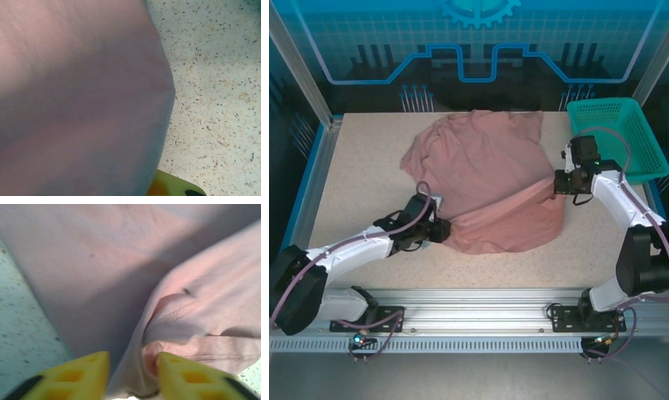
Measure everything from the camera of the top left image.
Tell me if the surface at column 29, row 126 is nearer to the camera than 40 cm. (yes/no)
Yes.
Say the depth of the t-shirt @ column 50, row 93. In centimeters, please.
20.5 cm.
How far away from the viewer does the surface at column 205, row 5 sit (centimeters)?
19.7 cm.
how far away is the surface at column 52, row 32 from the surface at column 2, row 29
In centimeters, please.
5.5 cm.
